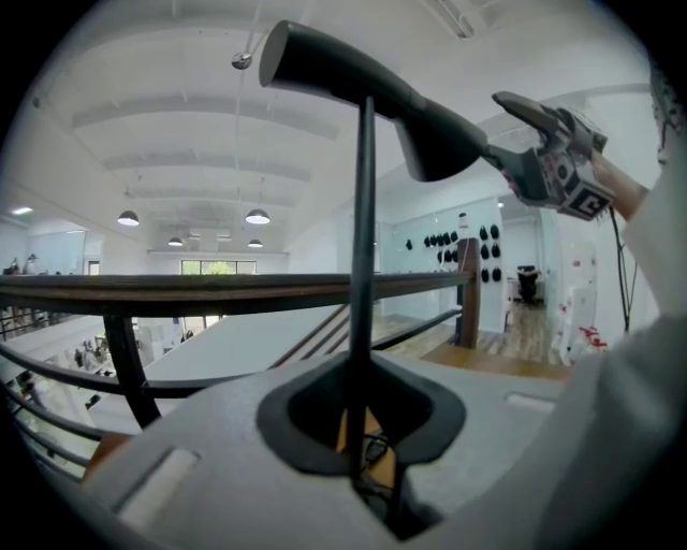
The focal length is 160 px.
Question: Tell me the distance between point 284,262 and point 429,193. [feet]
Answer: Looks like 18.1 ft.

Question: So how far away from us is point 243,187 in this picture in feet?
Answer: Maybe 12.0 ft.

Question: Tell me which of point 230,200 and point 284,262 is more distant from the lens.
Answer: Point 284,262 is deeper.

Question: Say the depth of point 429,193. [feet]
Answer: Point 429,193 sits about 11.2 ft away.

